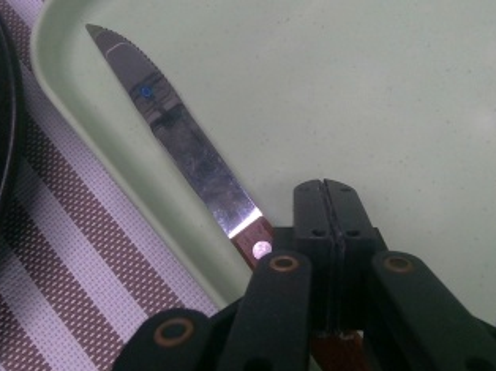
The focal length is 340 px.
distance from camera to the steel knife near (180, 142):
12.1 cm.
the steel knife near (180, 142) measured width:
1.4 cm.
